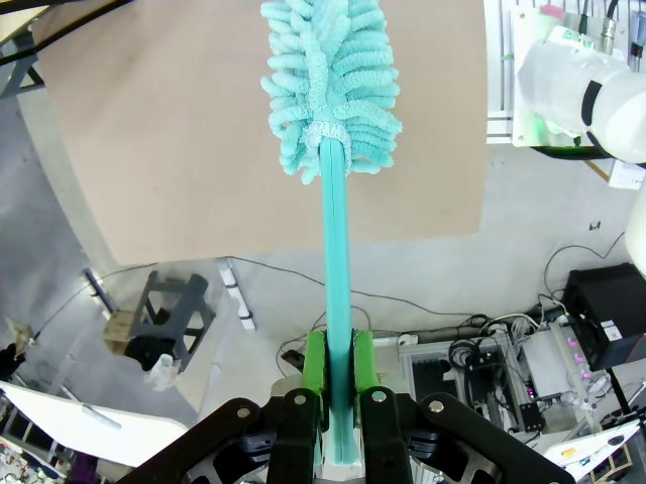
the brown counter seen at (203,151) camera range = 45 cm
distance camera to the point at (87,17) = 33 cm
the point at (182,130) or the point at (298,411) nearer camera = the point at (298,411)
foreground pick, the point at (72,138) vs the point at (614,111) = the point at (614,111)
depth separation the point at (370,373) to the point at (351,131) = 3 cm
